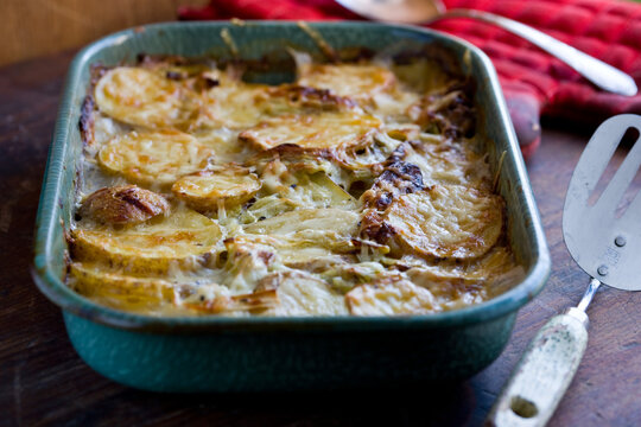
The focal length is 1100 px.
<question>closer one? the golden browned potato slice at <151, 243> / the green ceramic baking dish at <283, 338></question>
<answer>the green ceramic baking dish</answer>
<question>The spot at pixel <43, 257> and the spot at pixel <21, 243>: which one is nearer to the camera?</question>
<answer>the spot at pixel <43, 257></answer>
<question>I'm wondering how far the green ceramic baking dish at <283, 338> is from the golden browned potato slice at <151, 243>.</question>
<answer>11.2 cm</answer>
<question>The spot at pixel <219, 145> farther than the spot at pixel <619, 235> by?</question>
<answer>8.1 cm</answer>
